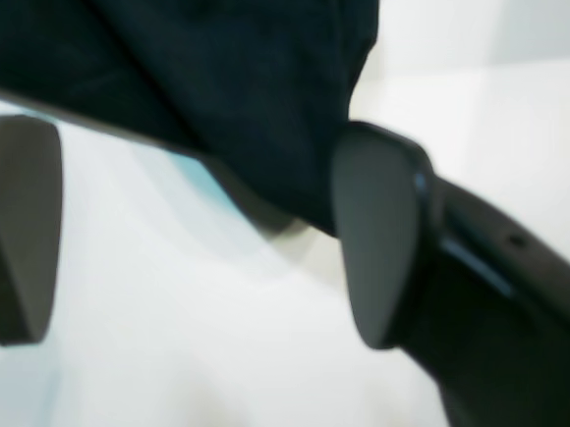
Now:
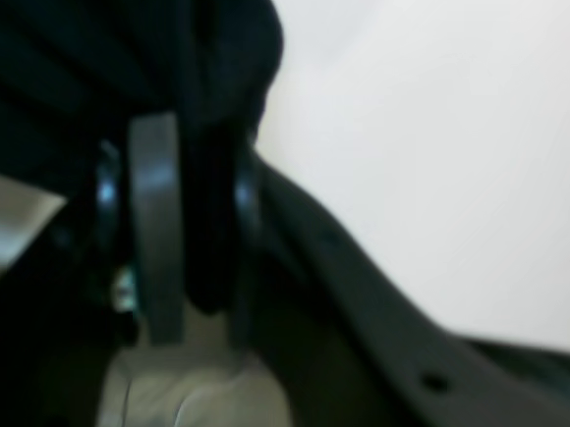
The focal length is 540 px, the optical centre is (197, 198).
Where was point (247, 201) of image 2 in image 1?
on the gripper
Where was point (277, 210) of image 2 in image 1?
on the gripper
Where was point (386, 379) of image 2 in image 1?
on the gripper
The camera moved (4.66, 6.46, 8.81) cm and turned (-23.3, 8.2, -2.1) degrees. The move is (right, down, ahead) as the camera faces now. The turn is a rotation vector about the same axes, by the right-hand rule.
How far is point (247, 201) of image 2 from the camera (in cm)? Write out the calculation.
Match in image 1: it moves with the camera, so can't triangulate
Depth by eye ≈ 9.0 cm
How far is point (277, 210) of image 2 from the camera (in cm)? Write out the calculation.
Match in image 1: it moves with the camera, so can't triangulate
Depth by eye ≈ 8.9 cm
